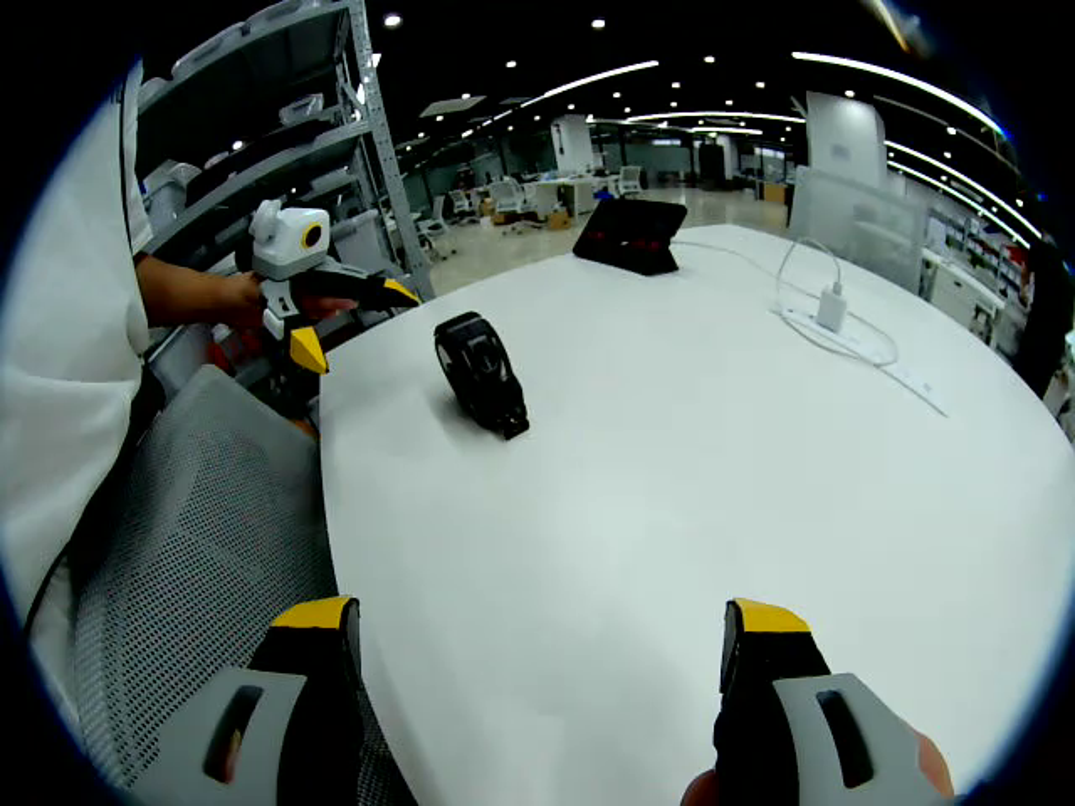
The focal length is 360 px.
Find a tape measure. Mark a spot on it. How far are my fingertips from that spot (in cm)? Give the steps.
Where the fingertips would meet: pixel (553, 589), depth: about 12.5 cm
Tape measure: pixel (481, 373), depth: about 27.4 cm
Forward = object depth - fingertip depth = 27.4 - 12.5 = 14.9 cm
Right of the fingertips: about -5.2 cm
Down from the fingertips: about -10.3 cm
Distance = sqrt(forward^2 + right^2 + down^2) = sqrt(14.9^2 + (-5.2)^2 + (-10.3)^2) = 18.8 cm
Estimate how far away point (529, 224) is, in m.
3.921
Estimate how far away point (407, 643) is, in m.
0.168
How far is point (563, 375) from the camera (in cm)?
33.2
